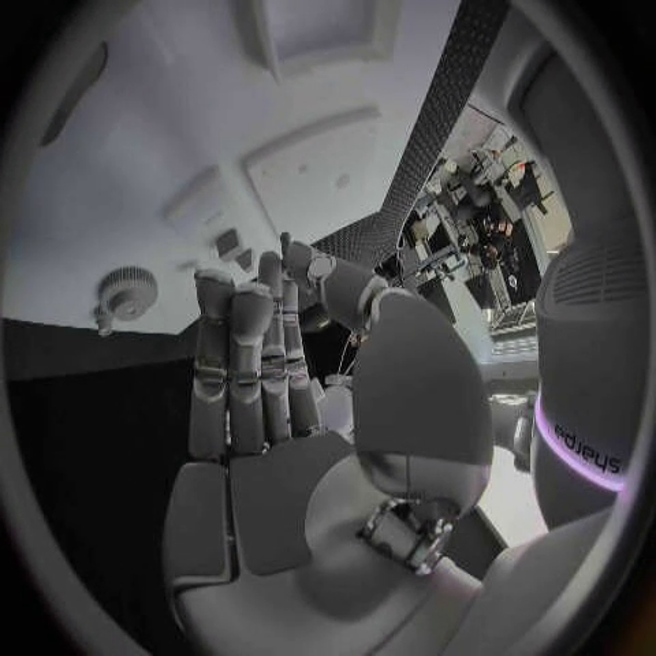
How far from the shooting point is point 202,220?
120 millimetres

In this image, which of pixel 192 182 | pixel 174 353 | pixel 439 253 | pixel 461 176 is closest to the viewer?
pixel 192 182

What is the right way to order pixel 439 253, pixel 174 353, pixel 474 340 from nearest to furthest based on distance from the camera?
1. pixel 174 353
2. pixel 439 253
3. pixel 474 340

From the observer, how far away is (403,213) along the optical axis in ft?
1.071

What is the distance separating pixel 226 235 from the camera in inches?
5.64

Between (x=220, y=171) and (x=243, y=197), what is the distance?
0.101 ft

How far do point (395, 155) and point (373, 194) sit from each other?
5.9 cm

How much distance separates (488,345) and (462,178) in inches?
106.46

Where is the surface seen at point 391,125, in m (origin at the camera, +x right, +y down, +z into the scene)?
(0.059, -0.144, 0.121)

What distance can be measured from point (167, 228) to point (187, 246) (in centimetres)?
2.8

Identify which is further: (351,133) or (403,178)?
(403,178)

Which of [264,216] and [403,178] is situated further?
[403,178]

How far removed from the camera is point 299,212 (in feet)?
0.590

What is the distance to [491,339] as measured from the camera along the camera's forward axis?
276.1cm

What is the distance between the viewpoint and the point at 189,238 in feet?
0.412

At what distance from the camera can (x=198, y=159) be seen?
0.080m

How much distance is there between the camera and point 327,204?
0.190m

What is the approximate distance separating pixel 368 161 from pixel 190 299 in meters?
0.252

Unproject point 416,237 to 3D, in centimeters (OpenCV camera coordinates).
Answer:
(63.1, -49.4, 113.3)

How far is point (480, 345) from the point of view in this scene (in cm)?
286.0

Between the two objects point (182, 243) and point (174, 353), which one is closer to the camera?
point (182, 243)

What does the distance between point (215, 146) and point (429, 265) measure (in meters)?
1.351

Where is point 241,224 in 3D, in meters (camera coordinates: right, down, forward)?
(-0.078, -0.075, 0.150)
